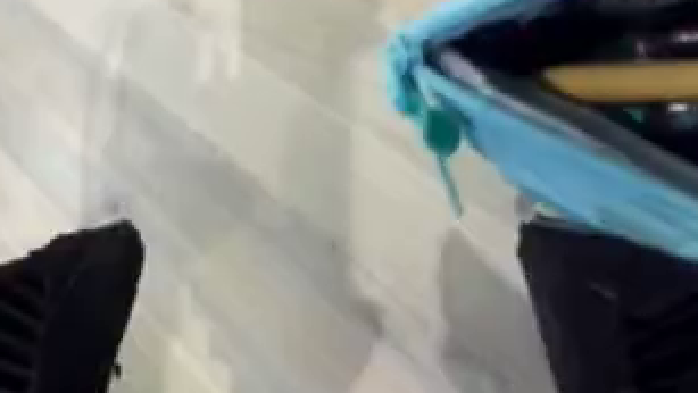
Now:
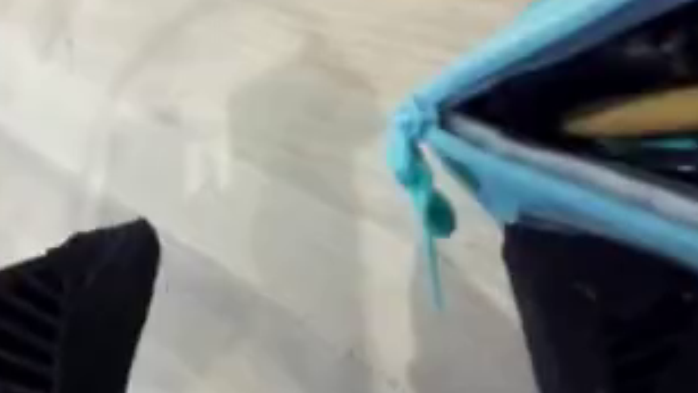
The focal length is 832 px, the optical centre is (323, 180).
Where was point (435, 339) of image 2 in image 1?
[409, 240]
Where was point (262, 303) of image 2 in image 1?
[259, 191]
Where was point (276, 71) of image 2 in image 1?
out of view
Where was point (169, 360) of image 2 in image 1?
[173, 233]
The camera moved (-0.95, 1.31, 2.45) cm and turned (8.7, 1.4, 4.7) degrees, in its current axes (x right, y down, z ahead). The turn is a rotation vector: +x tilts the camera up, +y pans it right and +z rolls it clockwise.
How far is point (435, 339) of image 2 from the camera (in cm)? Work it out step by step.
Same point in image 1: (409, 240)
Lens distortion: small
Corrected for the turn = (409, 240) rotated by (-8.7, -1.4, -4.7) degrees = (400, 362)
Disparity in x = 400 − 435 = -35 px
Pixels from centre = 400 − 323 = 77 px
Depth = (focal length × move right − pixels from centre × move ahead) ÷ disparity = (832 × (-0.95) − 77 × 2.45) ÷ (-35) = (-790.4 − 188.65) ÷ (-35) = -979.05 ÷ (-35) = 28.0 cm
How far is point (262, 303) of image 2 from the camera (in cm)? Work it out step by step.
Same point in image 1: (259, 191)
Lens distortion: small
Corrected for the turn = (259, 191) rotated by (-8.7, -1.4, -4.7) degrees = (244, 325)
Disparity in y = 325 − 303 = 22 px
Pixels from centre = 325 − 180 = 145 px
Depth = (focal length × move down − pixels from centre × move ahead) ÷ disparity = (832 × 1.31 − 145 × 2.45) ÷ 22 = (1089.92 − 355.25) ÷ 22 = 734.67 ÷ 22 = 33.4 cm
